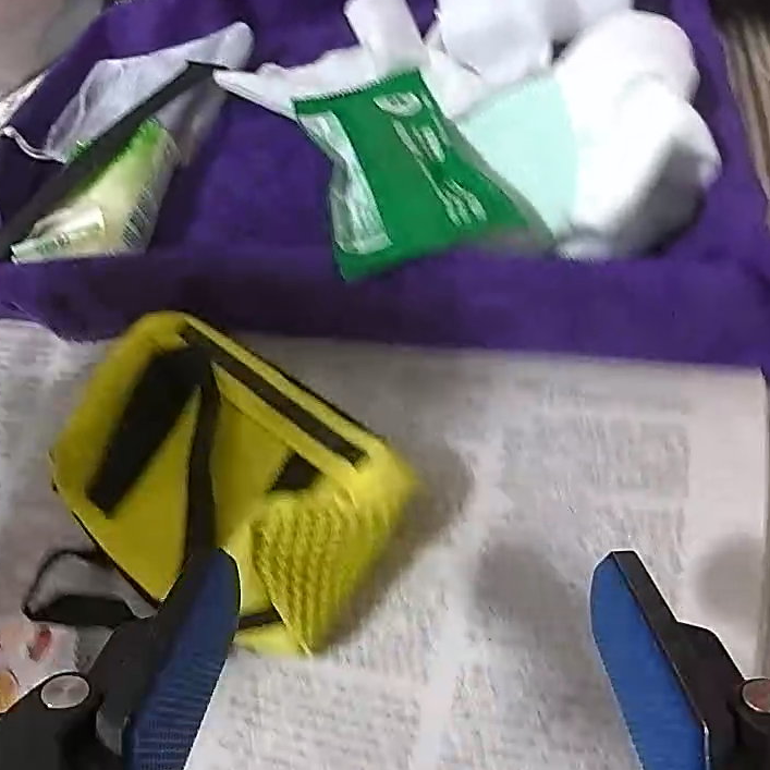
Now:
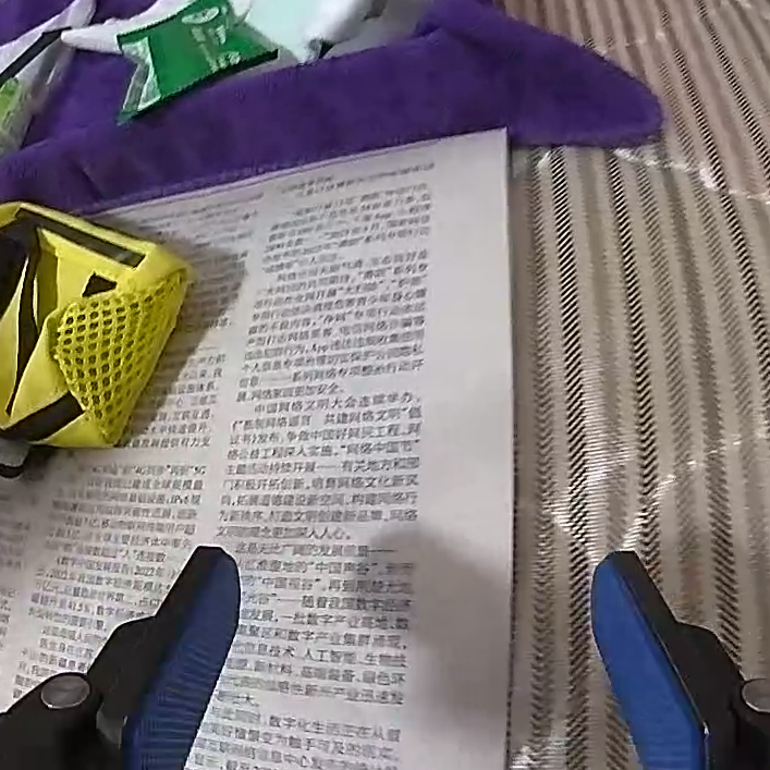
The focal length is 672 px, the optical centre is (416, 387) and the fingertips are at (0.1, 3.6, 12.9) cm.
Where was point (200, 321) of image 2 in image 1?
[418, 530]
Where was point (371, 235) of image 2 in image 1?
[623, 478]
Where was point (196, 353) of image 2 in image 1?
[413, 568]
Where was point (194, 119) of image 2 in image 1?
[432, 286]
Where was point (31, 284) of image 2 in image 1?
[206, 436]
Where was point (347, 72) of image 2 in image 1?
[625, 285]
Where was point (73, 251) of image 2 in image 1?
[265, 412]
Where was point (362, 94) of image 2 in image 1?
[631, 308]
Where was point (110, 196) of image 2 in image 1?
[298, 329]
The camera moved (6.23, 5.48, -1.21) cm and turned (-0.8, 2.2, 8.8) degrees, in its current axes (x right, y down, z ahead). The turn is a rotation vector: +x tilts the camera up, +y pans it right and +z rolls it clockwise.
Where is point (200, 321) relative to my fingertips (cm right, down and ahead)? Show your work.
Same point in image 1: (418, 530)
Lens distortion: small
With the camera's turn undone = (418, 530) rotated by (0.8, -2.2, -8.8) degrees = (413, 520)
Disparity in x = 413 − 200 = 213 px
Pixels from centre = 413 − 416 = -3 px
Depth = (focal length × move right − pixels from centre × move ahead) ÷ disparity = (672 × 6.23 − (-3) × (-1.21)) ÷ 213 = (4186.56 − 3.63) ÷ 213 = 4182.93 ÷ 213 = 19.6 cm
Right of the camera ≈ -6.6 cm
Down from the camera ≈ -2.0 cm
From the fingertips = (right, down, depth) − fingertips = (-6.6, -2.0, 19.6) − (0.1, 3.6, 12.9) = (-6.7, -5.6, 6.7) cm
Between the fingers? no
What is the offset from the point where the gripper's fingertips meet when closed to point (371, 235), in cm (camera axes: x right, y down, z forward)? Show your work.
Same point in image 1: (623, 478)
Lens distortion: small
With the camera's turn undone = (623, 478) rotated by (0.8, -2.2, -8.8) degrees = (605, 437)
Disparity in x = 605 − 371 = 234 px
Pixels from centre = 605 − 416 = 189 px
Depth = (focal length × move right − pixels from centre × move ahead) ÷ disparity = (672 × 6.23 − 189 × (-1.21)) ÷ 234 = (4186.56 − (-228.69)) ÷ 234 = 4415.25 ÷ 234 = 18.9 cm
Right of the camera = (x − centre x) × depth ÷ focal length = (371 − 416) × 18.9 ÷ 672 = -1.3 cm
Down from the camera = (y − centre y) × depth ÷ focal length = (235 − 387) × 18.9 ÷ 672 = -4.3 cm
From the fingertips = (right, down, depth) − fingertips = (-1.3, -4.3, 18.9) − (0.1, 3.6, 12.9) = (-1.4, -7.9, 6.0) cm
Between the fingers? no
